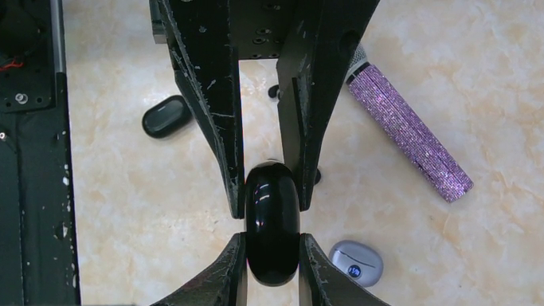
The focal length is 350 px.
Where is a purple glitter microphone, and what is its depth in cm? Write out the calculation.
Pixel: (373, 91)
Endpoints: (390, 136), (417, 115)
Apparent span = √((417 - 390)² + (136 - 115)²) = 34 px
True span ≈ 3.8 cm
Depth = focal length × true span / apparent span = 350 × 3.8 / 34 = 39.1 cm
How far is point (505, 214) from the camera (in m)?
0.415
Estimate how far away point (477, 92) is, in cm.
43.1
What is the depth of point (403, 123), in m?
0.390
